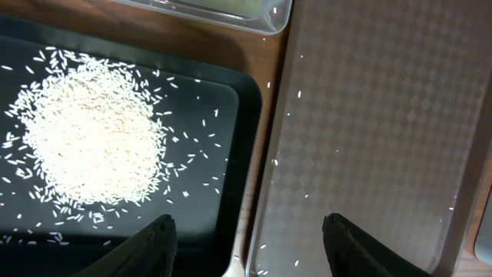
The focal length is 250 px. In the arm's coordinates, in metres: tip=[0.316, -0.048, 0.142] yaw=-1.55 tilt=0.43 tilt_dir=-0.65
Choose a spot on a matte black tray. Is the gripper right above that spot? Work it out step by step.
Matte black tray: pixel (205, 212)
Going straight down, the gripper lands at: (203, 154)
Offset right in the image ≈ 0.002 m
Offset up in the image ≈ -0.058 m
Image right, in the arm's axes = (cos(yaw), sin(yaw)) = (cos(-1.55), sin(-1.55)) = (0.021, -1.000)
Image up, in the arm's axes = (-sin(yaw), cos(yaw)) = (1.000, 0.021)
Move = offset right * image right + offset up * image up = 0.002 * (0.021, -1.000) + (-0.058) * (1.000, 0.021) = (-0.058, -0.003) m
New position = tip + move = (0.316, -0.048) + (-0.058, -0.003) = (0.258, -0.051) m
Length of the move = sqrt((-0.058)^2 + (-0.003)^2) = 0.058 m
Lined up (within 0.02 m)? 0.058 >= 0.02, so no
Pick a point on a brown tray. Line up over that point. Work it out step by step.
Brown tray: pixel (378, 148)
Going straight down, the gripper lands at: (203, 154)
Offset right in the image ≈ 0.201 m
Offset up in the image ≈ 0.000 m
Image right, in the arm's axes = (cos(yaw), sin(yaw)) = (cos(-1.55), sin(-1.55)) = (0.021, -1.000)
Image up, in the arm's axes = (-sin(yaw), cos(yaw)) = (1.000, 0.021)
Move = offset right * image right + offset up * image up = 0.201 * (0.021, -1.000) + 0.000 * (1.000, 0.021) = (0.004, -0.201) m
New position = tip + move = (0.316, -0.048) + (0.004, -0.201) = (0.320, -0.249) m
Length of the move = sqrt(0.004^2 + (-0.201)^2) = 0.201 m
Lined up to begin with (within 0.02 m)? 0.201 >= 0.02, so no
